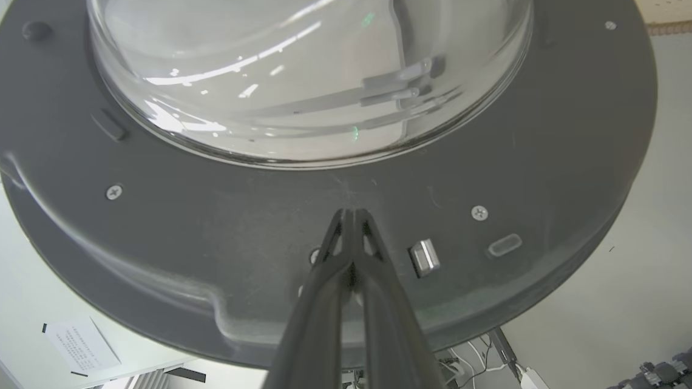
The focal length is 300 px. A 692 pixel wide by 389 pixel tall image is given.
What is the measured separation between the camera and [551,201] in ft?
0.481

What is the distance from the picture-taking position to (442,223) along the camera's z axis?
5.74 inches

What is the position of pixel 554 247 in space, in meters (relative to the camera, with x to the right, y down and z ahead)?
(0.098, 0.025, 0.139)

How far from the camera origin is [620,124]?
0.164m

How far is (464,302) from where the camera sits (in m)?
0.133

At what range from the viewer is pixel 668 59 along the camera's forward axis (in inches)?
16.44

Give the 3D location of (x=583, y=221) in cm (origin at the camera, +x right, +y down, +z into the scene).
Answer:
(11.5, 1.3, 14.4)

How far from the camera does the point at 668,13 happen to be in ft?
1.339

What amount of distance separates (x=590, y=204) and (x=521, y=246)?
0.044m

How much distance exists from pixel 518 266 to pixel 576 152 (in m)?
0.074

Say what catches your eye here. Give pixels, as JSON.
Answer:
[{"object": "latch", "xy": [424, 257]}]

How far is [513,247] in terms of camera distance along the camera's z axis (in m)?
0.139

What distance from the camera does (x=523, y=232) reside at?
0.464 feet
